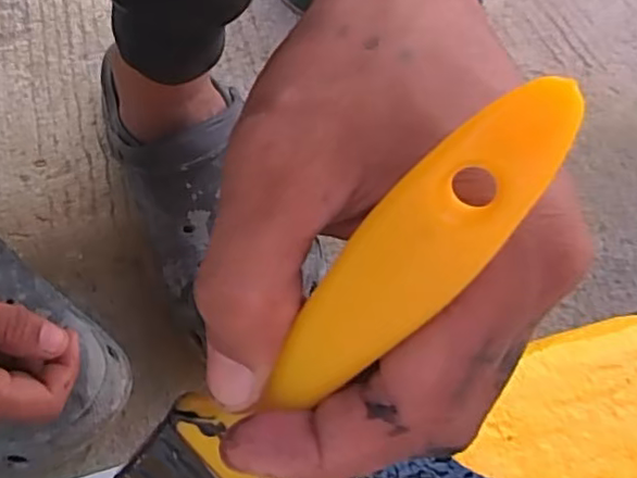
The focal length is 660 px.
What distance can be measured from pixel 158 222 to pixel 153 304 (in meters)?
0.068

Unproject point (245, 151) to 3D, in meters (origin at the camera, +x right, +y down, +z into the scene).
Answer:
(-0.017, -0.020, 0.142)

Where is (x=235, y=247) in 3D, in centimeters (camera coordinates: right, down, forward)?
(-1.9, 0.1, 14.0)

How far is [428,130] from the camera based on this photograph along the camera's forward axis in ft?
0.452

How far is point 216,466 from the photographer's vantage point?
0.556 ft

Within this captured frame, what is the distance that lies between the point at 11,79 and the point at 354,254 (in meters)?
0.487

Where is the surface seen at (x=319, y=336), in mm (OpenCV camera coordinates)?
(-1, 21, 145)

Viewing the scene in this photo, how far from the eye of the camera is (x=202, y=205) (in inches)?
16.73

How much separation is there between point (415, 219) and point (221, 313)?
0.156 ft

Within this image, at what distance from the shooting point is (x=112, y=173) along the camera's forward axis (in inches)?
19.53

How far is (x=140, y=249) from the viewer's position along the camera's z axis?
1.565 ft

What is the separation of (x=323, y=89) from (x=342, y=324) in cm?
5.0

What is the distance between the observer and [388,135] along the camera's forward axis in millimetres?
139

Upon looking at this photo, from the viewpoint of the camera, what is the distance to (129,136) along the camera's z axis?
0.440 metres

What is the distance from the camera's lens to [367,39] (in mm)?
146

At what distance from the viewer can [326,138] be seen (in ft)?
0.455
